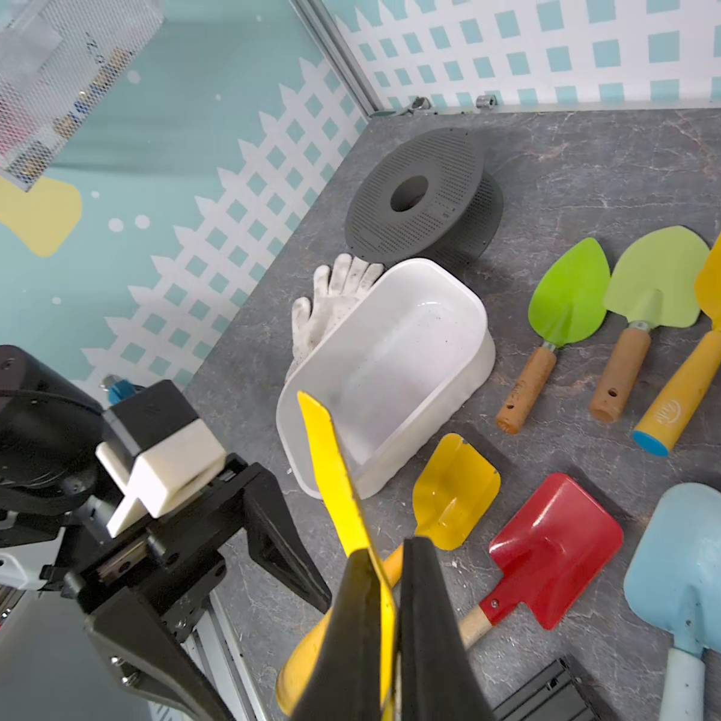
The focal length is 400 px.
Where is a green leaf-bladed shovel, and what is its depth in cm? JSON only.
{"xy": [566, 309], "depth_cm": 39.6}
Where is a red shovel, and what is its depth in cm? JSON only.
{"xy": [562, 536], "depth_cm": 31.4}
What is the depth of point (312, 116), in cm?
77.8
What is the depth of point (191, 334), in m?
0.767
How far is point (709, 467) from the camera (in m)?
0.291
